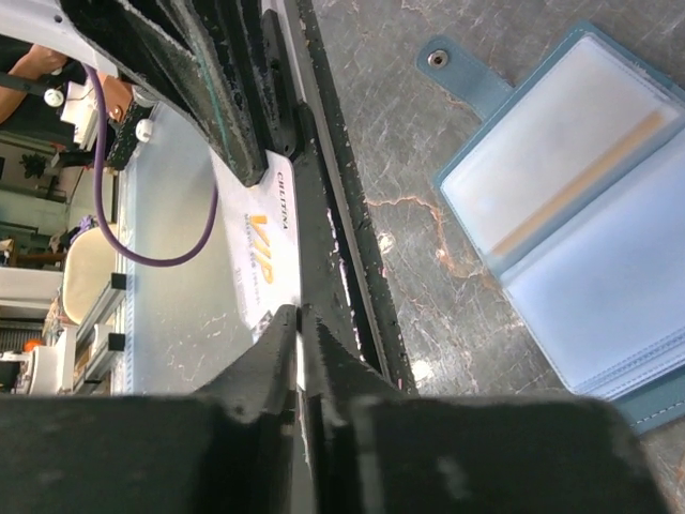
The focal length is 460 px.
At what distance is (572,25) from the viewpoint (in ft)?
0.758

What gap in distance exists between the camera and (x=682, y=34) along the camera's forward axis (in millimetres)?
196

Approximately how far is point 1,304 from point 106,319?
3.066 m

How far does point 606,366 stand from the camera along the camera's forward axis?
18.2cm

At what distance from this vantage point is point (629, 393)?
0.583 feet

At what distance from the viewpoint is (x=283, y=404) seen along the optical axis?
7.1 centimetres

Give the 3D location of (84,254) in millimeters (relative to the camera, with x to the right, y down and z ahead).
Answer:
(-783, -8, 1333)

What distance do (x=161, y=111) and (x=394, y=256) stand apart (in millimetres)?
626

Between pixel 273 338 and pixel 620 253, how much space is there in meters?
0.147

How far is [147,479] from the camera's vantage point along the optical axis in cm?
2.9

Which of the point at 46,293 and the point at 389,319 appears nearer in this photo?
the point at 389,319

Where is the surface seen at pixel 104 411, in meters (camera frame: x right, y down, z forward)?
(-0.017, 0.011, 0.032)

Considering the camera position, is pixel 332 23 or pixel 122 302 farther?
pixel 122 302

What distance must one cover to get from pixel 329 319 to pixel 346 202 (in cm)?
8.7

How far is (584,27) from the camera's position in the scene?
22.5 centimetres

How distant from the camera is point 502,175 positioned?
234mm

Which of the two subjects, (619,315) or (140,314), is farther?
(140,314)

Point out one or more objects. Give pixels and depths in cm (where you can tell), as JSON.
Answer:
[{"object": "white credit card", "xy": [264, 257]}, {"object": "blue card holder", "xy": [602, 245], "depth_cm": 19.2}]
